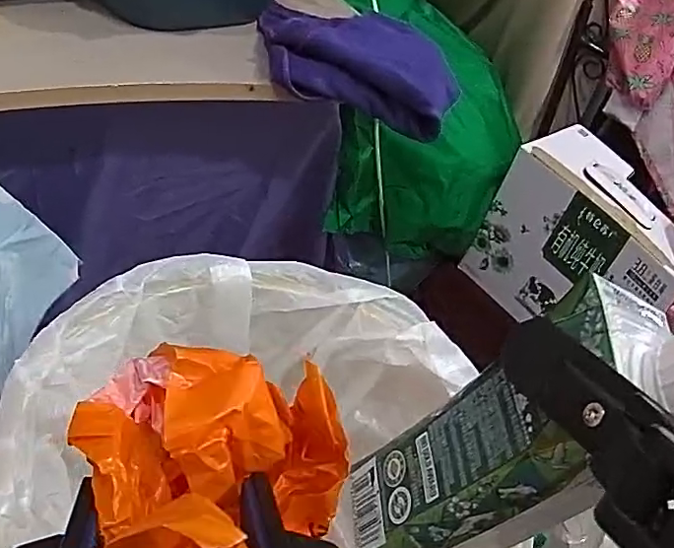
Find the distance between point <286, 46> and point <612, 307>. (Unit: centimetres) 43.7
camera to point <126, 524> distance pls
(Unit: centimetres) 9.0
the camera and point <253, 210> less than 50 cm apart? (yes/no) No.
